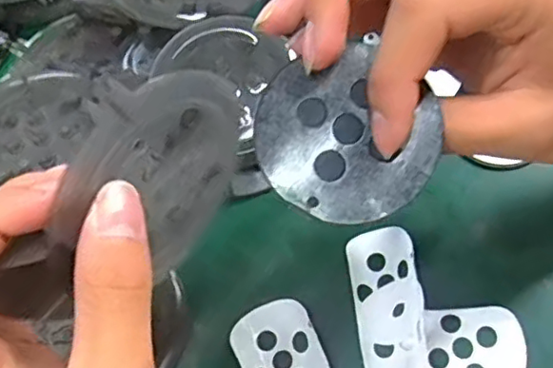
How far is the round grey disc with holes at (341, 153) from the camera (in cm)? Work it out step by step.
Opposite edges: (253, 132), (443, 132)
True span: about 6.4 cm
Span in the image = 443 - 253 = 190 px
Focal length: about 600 px
Distance = focal length * true span / span in the image = 600 * 6.4 / 190 = 20.2 cm
